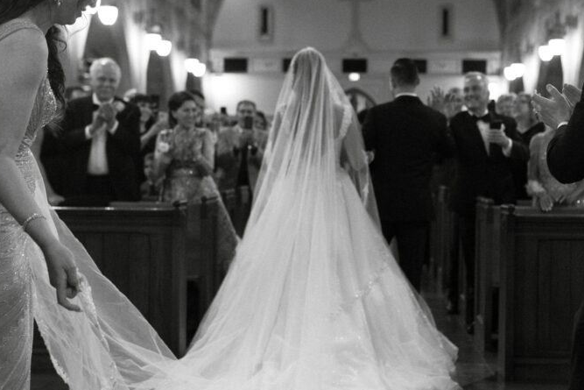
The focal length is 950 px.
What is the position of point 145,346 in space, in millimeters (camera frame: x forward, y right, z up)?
(3109, -469, -488)

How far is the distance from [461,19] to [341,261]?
22945 millimetres

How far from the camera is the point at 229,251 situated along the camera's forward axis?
262 inches

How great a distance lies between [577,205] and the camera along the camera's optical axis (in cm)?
592

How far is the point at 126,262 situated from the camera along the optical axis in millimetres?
5642

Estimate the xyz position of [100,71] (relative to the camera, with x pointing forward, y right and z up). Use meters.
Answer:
(6.25, -1.24, 0.80)

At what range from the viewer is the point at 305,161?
193 inches

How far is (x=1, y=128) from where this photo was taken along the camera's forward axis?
2.08m

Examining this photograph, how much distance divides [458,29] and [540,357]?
22169 mm

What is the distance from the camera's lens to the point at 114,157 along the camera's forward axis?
642cm

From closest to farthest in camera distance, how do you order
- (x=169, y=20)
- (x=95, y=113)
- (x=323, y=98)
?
(x=323, y=98)
(x=95, y=113)
(x=169, y=20)

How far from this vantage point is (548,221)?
5.43 metres

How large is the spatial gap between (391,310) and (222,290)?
2.91ft

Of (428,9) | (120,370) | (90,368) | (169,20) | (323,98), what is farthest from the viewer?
(428,9)

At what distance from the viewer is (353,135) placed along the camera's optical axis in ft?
16.9

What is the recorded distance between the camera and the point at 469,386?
529 centimetres

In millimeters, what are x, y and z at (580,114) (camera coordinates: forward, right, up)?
(2563, 791, 221)

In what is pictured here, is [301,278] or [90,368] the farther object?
[301,278]

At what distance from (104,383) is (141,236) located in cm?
306

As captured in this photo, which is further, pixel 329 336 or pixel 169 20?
pixel 169 20

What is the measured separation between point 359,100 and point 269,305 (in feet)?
76.2

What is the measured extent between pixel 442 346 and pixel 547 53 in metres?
14.3

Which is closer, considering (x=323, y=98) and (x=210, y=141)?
(x=323, y=98)
